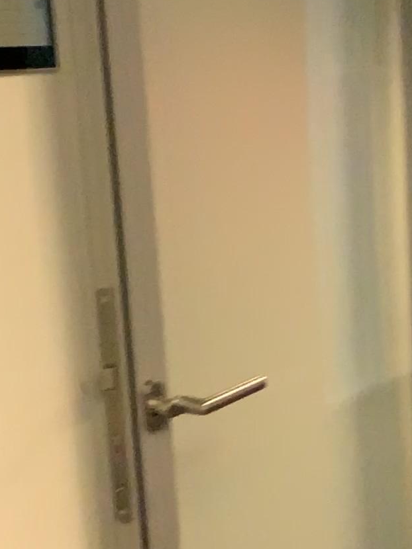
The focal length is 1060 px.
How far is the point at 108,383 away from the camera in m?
1.39

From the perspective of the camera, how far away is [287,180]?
6.14ft

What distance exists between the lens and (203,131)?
170 cm

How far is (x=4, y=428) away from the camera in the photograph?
1458 millimetres

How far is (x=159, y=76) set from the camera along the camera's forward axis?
1.62 metres

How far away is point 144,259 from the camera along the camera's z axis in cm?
150

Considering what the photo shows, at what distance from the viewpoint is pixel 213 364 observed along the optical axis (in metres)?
1.77

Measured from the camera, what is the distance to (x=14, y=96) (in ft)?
4.64
